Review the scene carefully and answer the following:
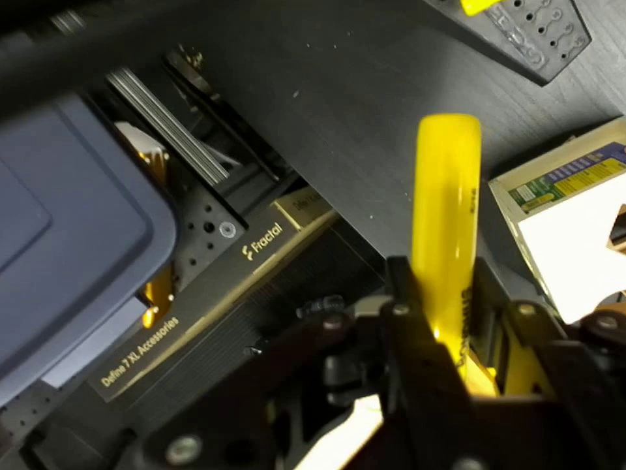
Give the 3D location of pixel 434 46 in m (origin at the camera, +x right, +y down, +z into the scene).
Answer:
(0.114, -0.177, 0.441)

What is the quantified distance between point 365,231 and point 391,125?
114 millimetres

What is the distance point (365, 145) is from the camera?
481mm

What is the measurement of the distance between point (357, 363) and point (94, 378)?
700 mm

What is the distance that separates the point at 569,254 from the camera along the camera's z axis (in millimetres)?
342

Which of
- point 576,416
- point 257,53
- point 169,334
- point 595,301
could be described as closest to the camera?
point 576,416

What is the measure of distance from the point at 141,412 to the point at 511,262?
1401 mm

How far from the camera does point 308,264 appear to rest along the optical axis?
1.289 m

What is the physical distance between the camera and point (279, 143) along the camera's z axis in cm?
49.4

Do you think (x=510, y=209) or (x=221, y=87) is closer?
(x=510, y=209)

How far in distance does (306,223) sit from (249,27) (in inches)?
9.69

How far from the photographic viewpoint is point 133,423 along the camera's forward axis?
5.153 ft

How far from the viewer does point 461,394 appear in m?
0.087

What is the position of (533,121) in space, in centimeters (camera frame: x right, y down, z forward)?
(21.2, -11.0, 44.7)

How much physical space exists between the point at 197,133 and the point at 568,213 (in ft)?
1.164

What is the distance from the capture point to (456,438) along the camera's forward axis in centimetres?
7.3

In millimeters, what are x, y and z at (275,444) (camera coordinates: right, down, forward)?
(-7, 38, 87)

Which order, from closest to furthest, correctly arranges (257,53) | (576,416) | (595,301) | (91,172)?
(576,416) → (595,301) → (91,172) → (257,53)

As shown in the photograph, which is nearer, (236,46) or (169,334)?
(236,46)

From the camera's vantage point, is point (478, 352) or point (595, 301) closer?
point (478, 352)

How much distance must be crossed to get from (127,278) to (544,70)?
400mm

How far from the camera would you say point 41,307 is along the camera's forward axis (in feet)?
1.383

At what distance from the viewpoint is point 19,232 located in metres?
0.416
